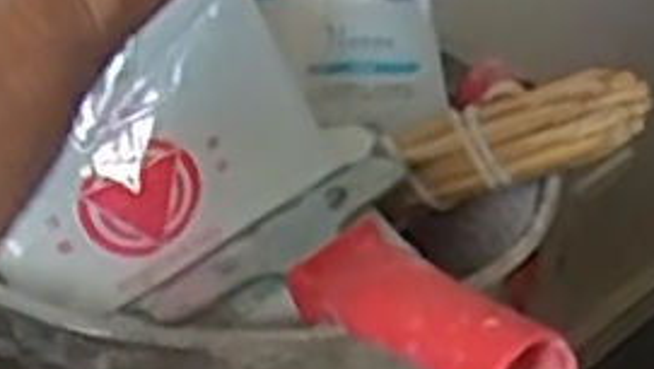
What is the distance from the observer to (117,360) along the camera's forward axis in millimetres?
482

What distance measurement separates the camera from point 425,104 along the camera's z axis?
1.960 feet

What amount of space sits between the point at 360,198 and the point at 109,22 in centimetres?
24.3

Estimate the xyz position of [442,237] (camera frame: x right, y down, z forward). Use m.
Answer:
(0.047, 0.021, 0.616)

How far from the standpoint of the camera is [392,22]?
58.7 centimetres

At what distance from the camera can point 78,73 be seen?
286mm

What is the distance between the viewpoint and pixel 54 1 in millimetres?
280

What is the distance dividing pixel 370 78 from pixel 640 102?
0.362ft

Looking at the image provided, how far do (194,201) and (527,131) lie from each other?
0.120 metres

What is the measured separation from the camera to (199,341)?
47.0cm

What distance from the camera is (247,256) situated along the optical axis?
1.676ft

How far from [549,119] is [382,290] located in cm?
12.3

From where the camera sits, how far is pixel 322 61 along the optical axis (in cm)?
59.1

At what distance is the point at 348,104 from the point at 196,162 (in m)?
0.093

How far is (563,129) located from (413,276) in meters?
0.117

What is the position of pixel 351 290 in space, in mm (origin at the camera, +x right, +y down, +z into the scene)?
(7, 32, 462)

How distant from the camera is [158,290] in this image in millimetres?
515

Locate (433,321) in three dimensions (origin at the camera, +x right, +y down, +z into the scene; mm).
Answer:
(29, 38, 423)
